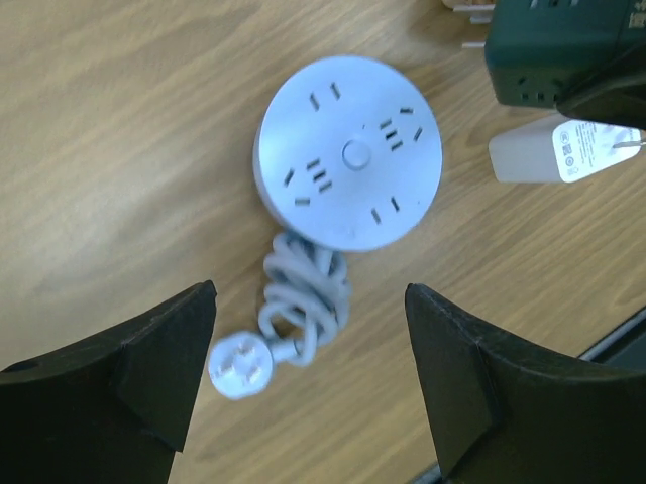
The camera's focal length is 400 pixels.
If I'm looking through this camera, how far away is the spot at pixel (490, 385)? Answer: 7.6 cm.
Seen from the camera, which is farther off, the spot at pixel (543, 170) or the spot at pixel (361, 387)? Answer: The spot at pixel (361, 387).
is the spot at pixel (535, 334) nearer to camera compared to the spot at pixel (489, 432) Answer: No.
Is the spot at pixel (232, 156) in excess of 9 cm from the lens? Answer: Yes.
What's the length of the vector from the spot at pixel (543, 170) to the spot at pixel (30, 85)? Answer: 27.3 cm.
i need the depth for the spot at pixel (30, 85) Answer: 19.6 cm.
What is the distance between the spot at pixel (232, 156) and the spot at pixel (361, 387), measured point to point? Answer: 16.8 cm.
